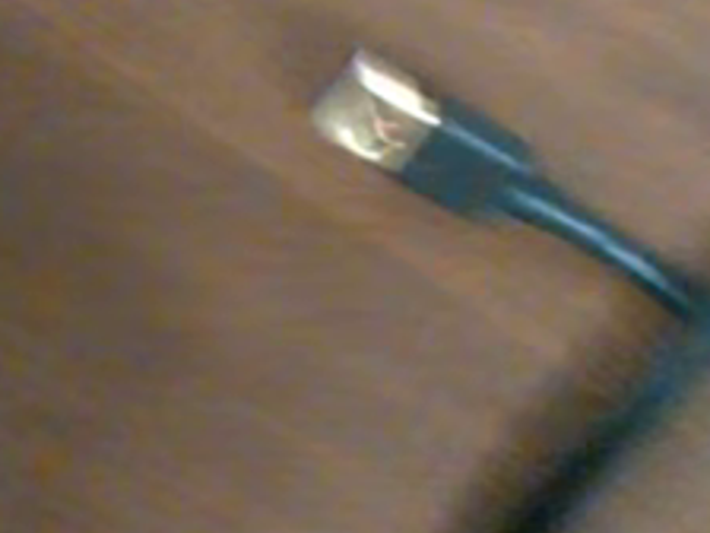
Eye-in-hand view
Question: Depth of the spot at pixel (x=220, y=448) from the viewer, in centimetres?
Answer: ~15.2 cm.

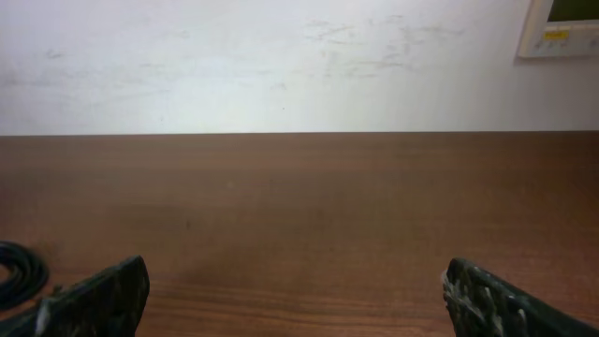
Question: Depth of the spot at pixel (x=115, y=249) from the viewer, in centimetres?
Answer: ~36.0 cm.

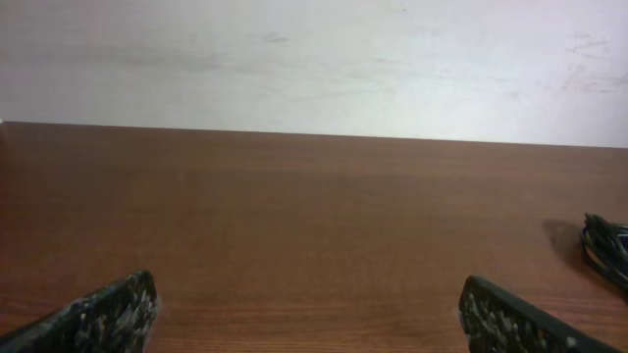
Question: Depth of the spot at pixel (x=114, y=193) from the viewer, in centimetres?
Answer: ~42.5 cm.

